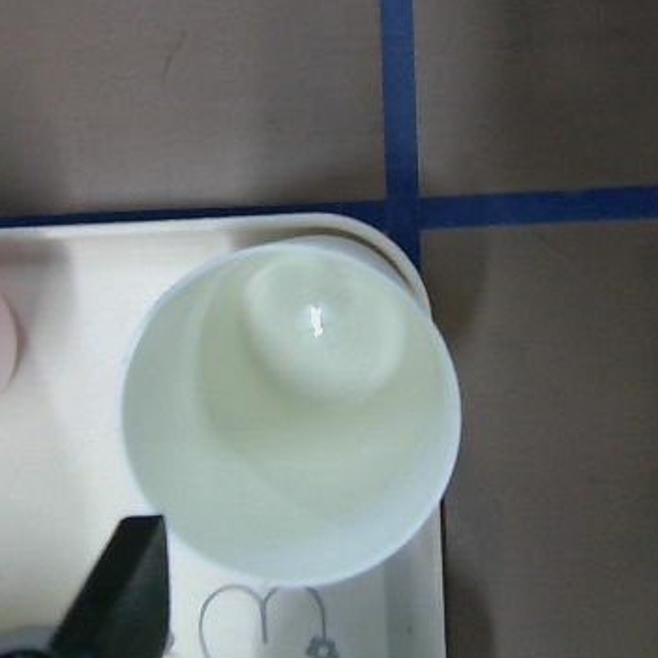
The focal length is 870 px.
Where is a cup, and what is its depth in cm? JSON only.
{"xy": [291, 400], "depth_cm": 24.4}
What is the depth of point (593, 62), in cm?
24.5
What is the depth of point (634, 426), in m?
0.257
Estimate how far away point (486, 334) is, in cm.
25.4
